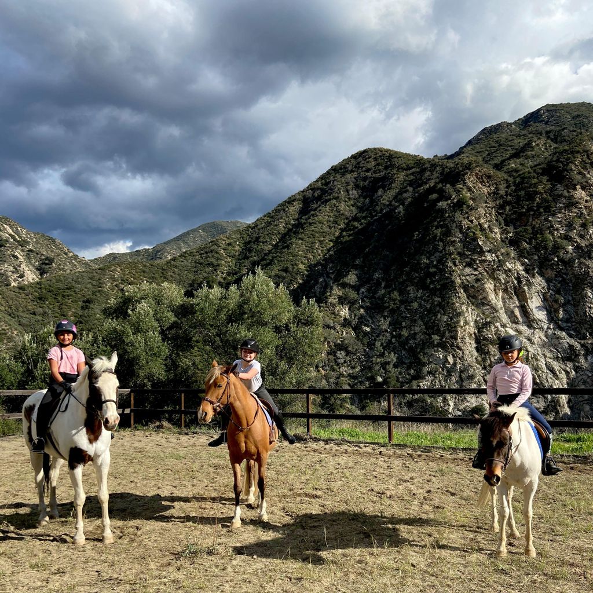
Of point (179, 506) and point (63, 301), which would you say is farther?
point (63, 301)

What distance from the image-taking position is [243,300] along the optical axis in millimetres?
26391

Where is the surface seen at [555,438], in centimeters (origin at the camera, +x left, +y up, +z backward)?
(-791, -435, -1290)

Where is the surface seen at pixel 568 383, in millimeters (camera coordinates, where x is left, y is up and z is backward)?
(-18552, -5947, -28766)

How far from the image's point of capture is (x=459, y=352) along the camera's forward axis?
3005cm

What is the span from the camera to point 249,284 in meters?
27.7

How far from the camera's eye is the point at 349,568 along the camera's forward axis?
4.29m

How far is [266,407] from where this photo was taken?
6.71 m

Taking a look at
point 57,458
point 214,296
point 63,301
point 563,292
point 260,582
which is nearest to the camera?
point 260,582

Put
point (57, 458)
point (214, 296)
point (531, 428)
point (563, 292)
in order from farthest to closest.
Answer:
point (563, 292), point (214, 296), point (57, 458), point (531, 428)

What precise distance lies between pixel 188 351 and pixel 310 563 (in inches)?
906

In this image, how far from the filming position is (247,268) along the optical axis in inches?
1843

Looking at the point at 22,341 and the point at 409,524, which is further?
the point at 22,341

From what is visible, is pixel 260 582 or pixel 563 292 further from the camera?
pixel 563 292

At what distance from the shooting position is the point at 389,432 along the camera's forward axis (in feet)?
38.0

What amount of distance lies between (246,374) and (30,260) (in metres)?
62.0

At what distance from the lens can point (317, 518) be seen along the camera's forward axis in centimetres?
594

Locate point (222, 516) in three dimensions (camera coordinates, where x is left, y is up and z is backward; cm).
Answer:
(105, -313, -598)

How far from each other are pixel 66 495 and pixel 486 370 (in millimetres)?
28314

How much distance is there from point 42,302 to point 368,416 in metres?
38.7

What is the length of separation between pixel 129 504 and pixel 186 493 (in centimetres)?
94

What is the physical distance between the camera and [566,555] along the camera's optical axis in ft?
14.9

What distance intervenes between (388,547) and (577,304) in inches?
1329
